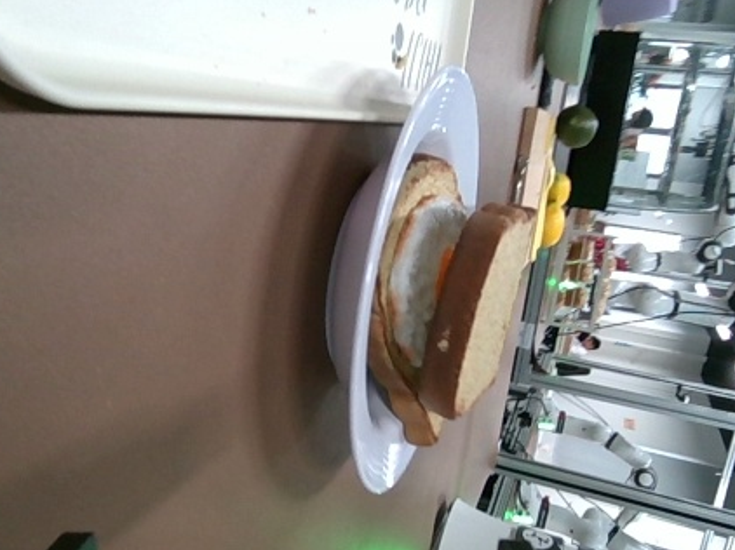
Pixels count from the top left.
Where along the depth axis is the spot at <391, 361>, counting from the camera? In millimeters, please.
Approximately 341mm.
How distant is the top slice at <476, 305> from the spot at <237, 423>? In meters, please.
Around 0.13m.
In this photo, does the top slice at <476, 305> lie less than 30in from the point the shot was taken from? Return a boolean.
true
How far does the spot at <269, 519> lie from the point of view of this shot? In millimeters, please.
I'd estimate 292mm.
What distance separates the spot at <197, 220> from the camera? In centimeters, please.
20cm or so.
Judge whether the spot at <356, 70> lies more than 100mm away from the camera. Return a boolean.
true
